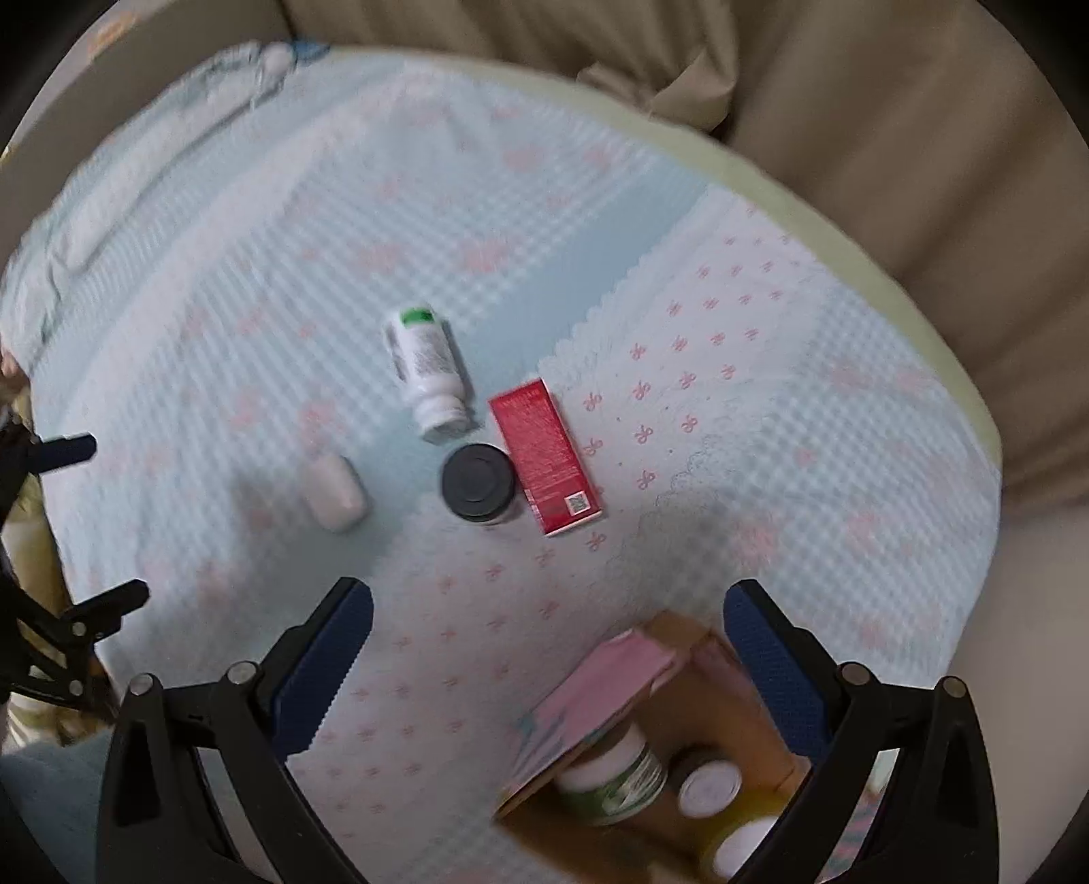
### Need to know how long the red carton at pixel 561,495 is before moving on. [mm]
I make the red carton at pixel 561,495 about 101 mm.

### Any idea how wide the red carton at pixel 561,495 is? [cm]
Around 4.1 cm, I'd say.

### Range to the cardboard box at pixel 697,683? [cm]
Maybe 26.7 cm.

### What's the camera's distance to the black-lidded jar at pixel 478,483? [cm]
Maybe 26.7 cm.

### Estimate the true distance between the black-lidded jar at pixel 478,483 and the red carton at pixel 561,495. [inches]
I get 2.2 in.

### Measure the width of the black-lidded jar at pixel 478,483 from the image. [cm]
It measures about 5.1 cm.

